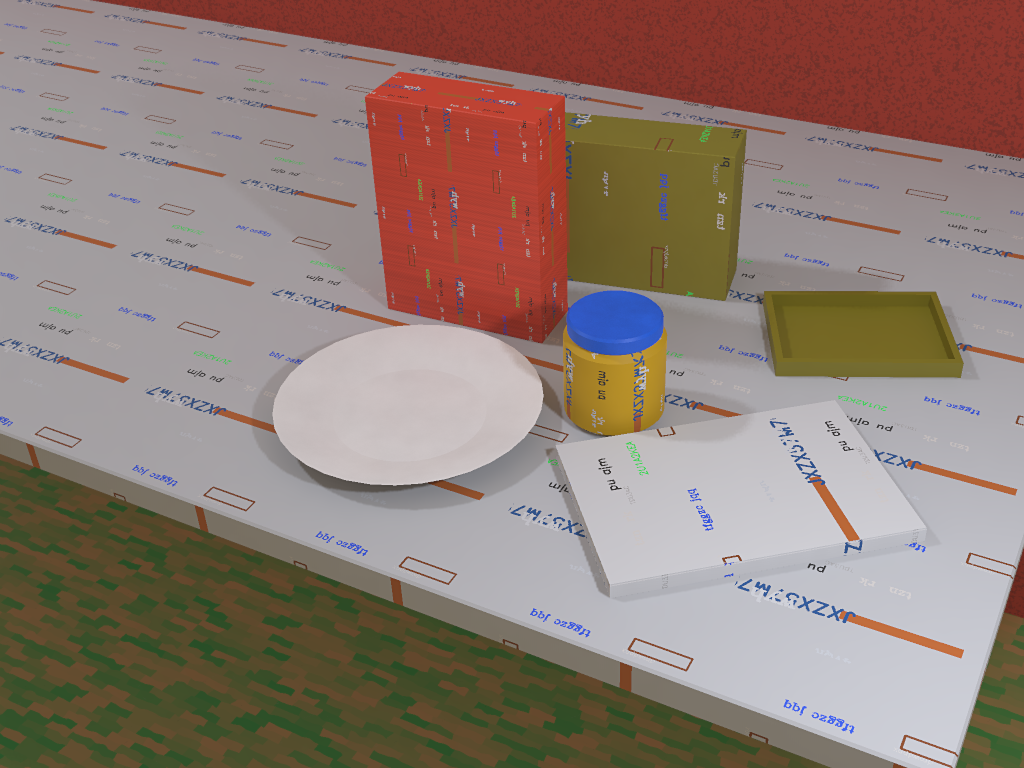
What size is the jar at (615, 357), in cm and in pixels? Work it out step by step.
Physical size: about 12.0 cm
Edge pixels: (615, 290), (615, 435)
Size in the image = 435 - 290 = 145 px
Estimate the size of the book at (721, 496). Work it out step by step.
Physical size: about 24.2 cm
Edge pixels: (581, 522), (882, 467)
Size in the image = sqrt((882 - 581)^2 + (522 - 467)^2) = 306 px
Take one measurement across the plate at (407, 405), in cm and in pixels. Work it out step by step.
Physical size: about 22.6 cm
Edge pixels: (274, 405), (541, 405)
Size in the image = 541 - 274 = 267 px
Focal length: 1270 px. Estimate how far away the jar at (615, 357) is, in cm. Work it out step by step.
Distance from the camera = focal length * physical size / size in the image = 1270 * 12.0 / 145 = 105.1 cm
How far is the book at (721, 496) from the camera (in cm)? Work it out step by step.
Distance from the camera = focal length * physical size / size in the image = 1270 * 24.2 / 306 = 100.4 cm
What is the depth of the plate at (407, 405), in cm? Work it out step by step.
Distance from the camera = focal length * physical size / size in the image = 1270 * 22.6 / 267 = 107.5 cm
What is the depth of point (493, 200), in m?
1.107
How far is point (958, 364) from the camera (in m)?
1.097
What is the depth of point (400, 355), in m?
1.149
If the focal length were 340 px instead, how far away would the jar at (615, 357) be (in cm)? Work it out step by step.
Distance from the camera = focal length * physical size / size in the image = 340 * 12.0 / 145 = 28.1 cm
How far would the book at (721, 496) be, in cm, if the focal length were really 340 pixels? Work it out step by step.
Distance from the camera = focal length * physical size / size in the image = 340 * 24.2 / 306 = 26.9 cm
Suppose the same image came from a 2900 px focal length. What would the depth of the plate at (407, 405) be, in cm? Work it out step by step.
Distance from the camera = focal length * physical size / size in the image = 2900 * 22.6 / 267 = 245.5 cm
